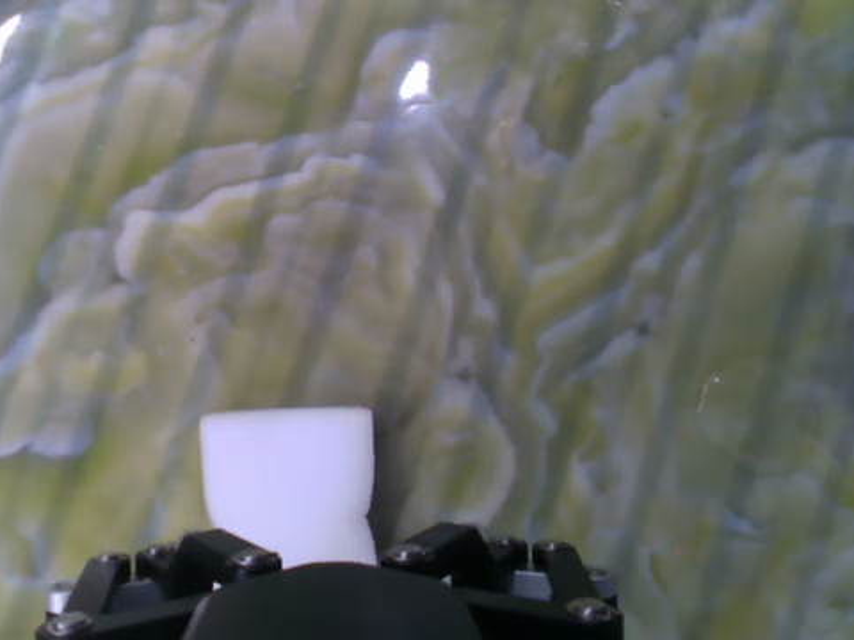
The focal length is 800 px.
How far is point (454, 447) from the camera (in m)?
0.35
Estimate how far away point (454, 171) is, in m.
0.36
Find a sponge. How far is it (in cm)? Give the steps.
Position in the image: (287, 456)
Endpoints: (205, 488), (371, 486)
Size in the image = sqrt((371 - 205)**2 + (488 - 486)**2) = 166 px
Actual size ~ 6.6 cm
Distance from the camera = focal length * actual size / size in the image = 800 * 6.6 / 166 = 31.8 cm
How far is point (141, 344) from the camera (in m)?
0.35
